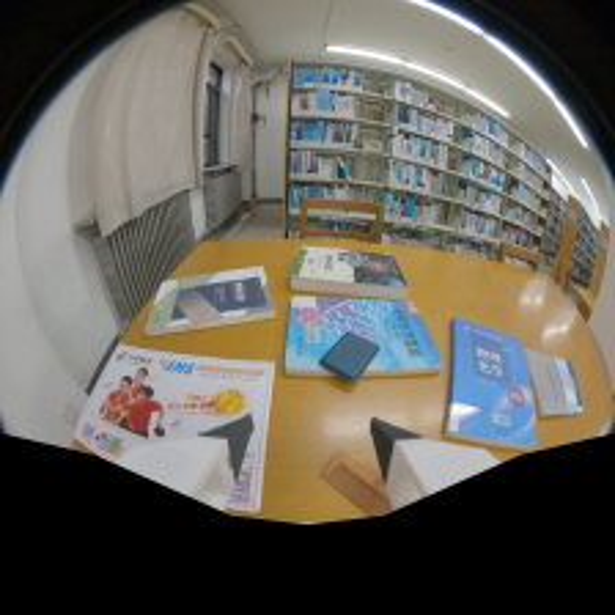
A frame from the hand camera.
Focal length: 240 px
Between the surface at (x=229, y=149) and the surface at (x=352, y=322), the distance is 373.6 cm.
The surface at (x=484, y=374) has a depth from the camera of 31.6 cm.
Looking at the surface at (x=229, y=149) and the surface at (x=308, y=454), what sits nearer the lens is the surface at (x=308, y=454).
